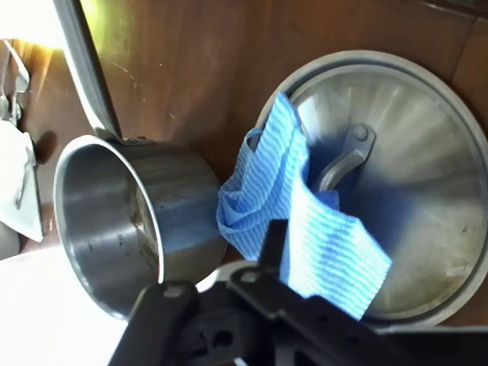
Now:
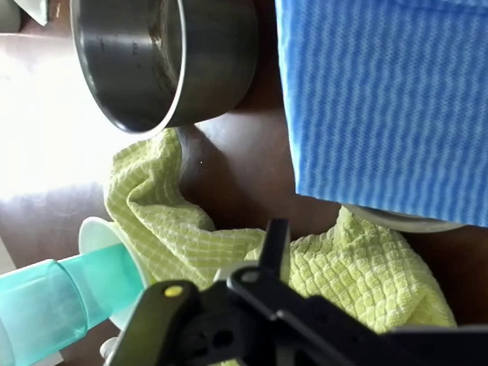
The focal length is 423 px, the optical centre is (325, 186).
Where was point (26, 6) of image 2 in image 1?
[23, 229]
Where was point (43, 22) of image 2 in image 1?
[39, 239]
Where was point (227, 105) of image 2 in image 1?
[212, 265]
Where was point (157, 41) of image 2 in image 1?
[140, 226]
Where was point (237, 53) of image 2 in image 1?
[208, 217]
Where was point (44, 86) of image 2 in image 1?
[48, 296]
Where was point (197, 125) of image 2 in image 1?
hidden
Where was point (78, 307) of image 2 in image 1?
out of view
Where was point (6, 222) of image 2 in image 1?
out of view
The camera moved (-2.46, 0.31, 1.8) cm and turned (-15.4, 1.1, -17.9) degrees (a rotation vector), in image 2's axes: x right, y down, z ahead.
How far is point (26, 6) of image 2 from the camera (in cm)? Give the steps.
In image 1: (23, 229)
Lens distortion: small
With the camera's turn undone = (23, 229) rotated by (15.4, -1.1, 17.9) degrees = (18, 14)
Shift in x = 18 - 26 = -8 px, too small to triangulate
Depth by eye ~ 57.2 cm
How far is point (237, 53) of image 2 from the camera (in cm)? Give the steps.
In image 1: (208, 217)
Lens distortion: small
With the camera's turn undone = (208, 217) rotated by (15.4, -1.1, 17.9) degrees = (210, 63)
Shift in x = 210 - 237 = -27 px
Pixels from centre = 210 - 325 = -115 px
Depth = (focal length * move right - pixels from centre * move ahead) / shift = (423 * (-2.46) - (-115) * 1.8) / (-27) = (-1040.58 - (-207)) / (-27) = -833.58 / (-27) = 30.9 cm
